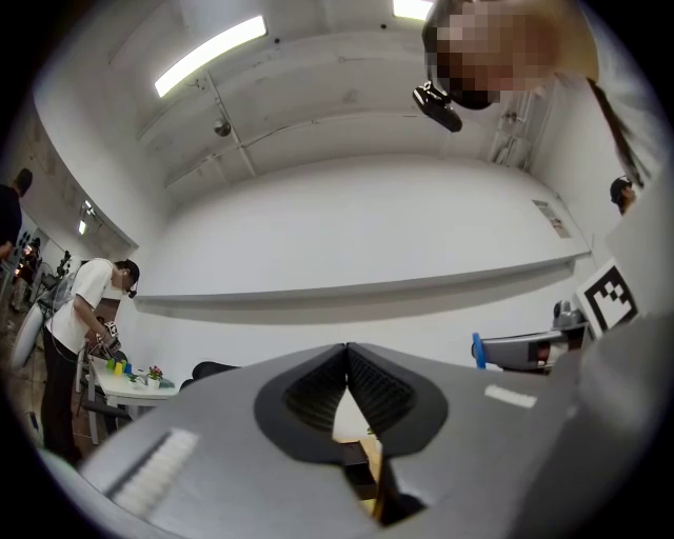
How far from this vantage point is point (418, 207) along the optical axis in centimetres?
99.8

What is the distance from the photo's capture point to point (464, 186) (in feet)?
3.608

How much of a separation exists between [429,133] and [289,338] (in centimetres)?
227.4

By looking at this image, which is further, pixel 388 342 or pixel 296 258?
pixel 296 258

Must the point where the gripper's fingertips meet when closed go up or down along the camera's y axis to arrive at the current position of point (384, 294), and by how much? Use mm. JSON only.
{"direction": "down", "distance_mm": 96}

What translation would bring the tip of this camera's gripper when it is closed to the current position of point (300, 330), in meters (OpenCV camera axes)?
(-0.218, 0.289, 0.709)

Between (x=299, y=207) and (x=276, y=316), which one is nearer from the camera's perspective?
(x=276, y=316)

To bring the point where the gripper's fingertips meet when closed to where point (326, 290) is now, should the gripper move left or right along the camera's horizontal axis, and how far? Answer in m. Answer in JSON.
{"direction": "left", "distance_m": 0.070}

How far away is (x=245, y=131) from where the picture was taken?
4.137 ft

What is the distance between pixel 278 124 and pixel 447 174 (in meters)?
1.768

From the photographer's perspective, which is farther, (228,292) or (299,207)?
(299,207)

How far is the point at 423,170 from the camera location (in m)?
1.278

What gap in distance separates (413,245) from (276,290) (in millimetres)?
784

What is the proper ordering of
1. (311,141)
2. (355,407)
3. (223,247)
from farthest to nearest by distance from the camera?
(311,141), (223,247), (355,407)

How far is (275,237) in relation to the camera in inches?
39.96

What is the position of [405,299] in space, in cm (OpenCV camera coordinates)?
(36.6, 17.6, 82.3)

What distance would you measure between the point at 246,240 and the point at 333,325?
2.780 feet

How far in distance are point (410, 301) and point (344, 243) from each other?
488 mm

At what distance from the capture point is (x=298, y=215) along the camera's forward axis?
1.105m

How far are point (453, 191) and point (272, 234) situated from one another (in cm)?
146.9

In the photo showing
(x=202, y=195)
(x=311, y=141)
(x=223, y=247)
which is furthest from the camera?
(x=202, y=195)

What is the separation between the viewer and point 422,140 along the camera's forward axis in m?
1.347

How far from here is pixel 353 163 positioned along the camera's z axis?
145.7 centimetres

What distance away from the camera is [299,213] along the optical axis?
3.659 feet

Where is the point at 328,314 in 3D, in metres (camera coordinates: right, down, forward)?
(-0.061, 0.256, 0.845)

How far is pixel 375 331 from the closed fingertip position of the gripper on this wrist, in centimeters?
73.1

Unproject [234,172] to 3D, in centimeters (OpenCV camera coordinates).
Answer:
(-128.8, -117.5, 156.5)
